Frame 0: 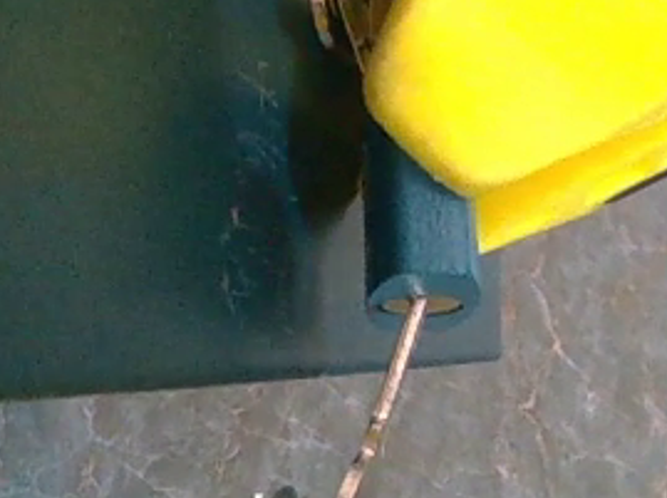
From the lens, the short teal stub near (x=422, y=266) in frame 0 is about 0.089 m away.
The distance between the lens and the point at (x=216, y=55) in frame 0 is 0.084 m.
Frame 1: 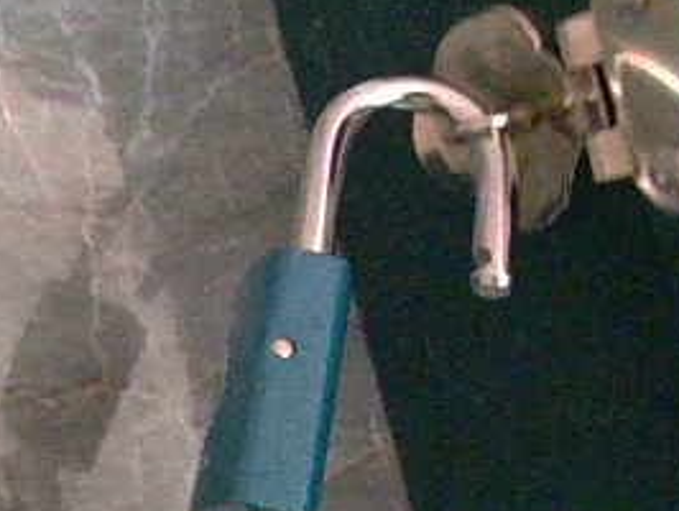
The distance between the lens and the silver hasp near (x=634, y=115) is 0.090 m.
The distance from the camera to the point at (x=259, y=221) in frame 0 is 0.089 m.
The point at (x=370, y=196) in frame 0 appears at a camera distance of 0.093 m.
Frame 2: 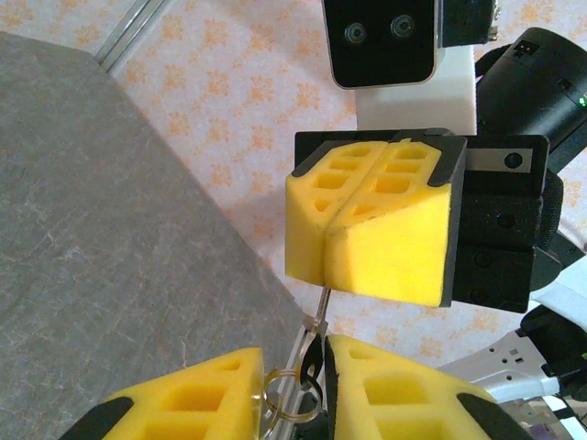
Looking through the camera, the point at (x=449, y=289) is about 0.115 m away.
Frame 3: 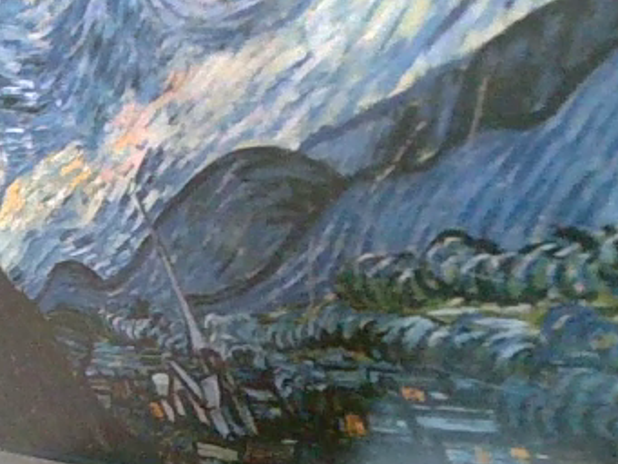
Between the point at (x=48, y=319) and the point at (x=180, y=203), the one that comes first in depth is the point at (x=180, y=203).
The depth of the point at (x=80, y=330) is 0.090 m.
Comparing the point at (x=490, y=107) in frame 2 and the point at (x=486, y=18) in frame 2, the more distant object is the point at (x=490, y=107) in frame 2.
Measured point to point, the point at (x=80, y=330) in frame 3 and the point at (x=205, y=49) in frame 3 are 0.045 m apart.
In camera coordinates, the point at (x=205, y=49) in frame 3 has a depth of 0.062 m.
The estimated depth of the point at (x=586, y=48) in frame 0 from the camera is 0.085 m.
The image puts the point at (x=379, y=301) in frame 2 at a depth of 0.770 m.
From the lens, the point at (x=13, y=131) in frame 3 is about 0.080 m away.
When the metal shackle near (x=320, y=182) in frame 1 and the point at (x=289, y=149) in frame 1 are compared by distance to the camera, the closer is the metal shackle near (x=320, y=182) in frame 1.
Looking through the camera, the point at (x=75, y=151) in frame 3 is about 0.076 m away.
